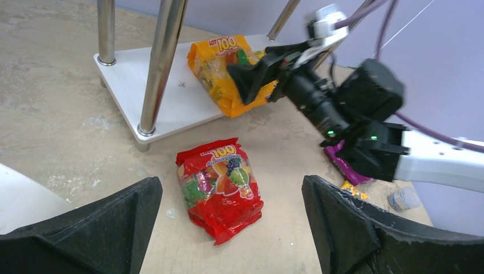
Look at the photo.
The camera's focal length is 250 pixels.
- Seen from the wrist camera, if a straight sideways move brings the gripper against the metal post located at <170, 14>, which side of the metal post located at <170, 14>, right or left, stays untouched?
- left
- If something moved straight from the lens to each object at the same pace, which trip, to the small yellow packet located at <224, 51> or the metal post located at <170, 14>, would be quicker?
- the metal post
